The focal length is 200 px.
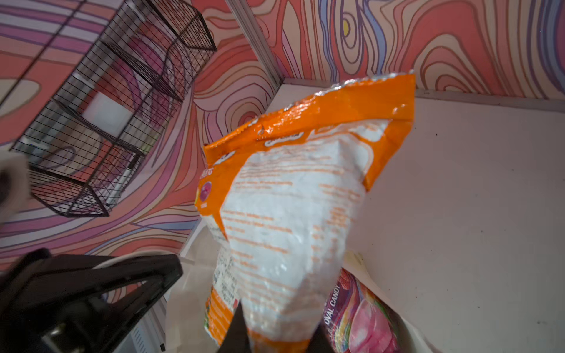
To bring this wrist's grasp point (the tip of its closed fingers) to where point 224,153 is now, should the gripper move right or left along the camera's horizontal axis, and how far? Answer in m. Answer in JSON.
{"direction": "left", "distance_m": 0.026}

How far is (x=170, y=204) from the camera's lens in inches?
23.15

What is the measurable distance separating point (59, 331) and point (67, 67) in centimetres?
41.9

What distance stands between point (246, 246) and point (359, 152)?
0.05 meters

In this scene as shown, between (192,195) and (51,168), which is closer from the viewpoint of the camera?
(51,168)

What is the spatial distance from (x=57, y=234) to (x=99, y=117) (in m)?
0.31

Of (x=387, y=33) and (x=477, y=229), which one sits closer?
(x=477, y=229)

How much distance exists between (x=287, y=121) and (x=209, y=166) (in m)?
0.05

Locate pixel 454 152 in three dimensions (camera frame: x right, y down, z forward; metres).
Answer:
(0.335, -0.039, 0.360)

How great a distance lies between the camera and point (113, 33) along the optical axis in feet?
1.20

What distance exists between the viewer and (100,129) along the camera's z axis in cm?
31.1

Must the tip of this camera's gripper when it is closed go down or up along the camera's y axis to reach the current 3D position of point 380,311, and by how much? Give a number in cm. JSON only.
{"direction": "down", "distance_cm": 7.1}

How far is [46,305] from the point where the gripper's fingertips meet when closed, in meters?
0.12

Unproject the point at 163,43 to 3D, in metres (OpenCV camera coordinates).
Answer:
(-0.237, -0.272, 0.434)

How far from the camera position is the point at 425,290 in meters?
0.31

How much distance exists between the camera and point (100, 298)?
0.15 m

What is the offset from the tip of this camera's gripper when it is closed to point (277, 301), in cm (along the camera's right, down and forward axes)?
(0.3, -1.7, -3.7)

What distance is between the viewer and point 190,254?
0.21m

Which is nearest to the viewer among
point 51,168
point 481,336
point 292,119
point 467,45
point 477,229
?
point 292,119

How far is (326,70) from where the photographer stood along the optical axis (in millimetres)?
572

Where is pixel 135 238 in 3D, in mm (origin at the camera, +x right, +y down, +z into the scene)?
(-376, 163, 549)

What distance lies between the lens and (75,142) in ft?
1.25

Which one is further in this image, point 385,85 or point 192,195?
point 192,195

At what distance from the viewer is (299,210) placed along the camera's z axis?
6.2cm

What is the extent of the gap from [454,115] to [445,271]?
27.7 cm

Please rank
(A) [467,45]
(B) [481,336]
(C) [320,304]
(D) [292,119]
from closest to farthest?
(C) [320,304]
(D) [292,119]
(B) [481,336]
(A) [467,45]
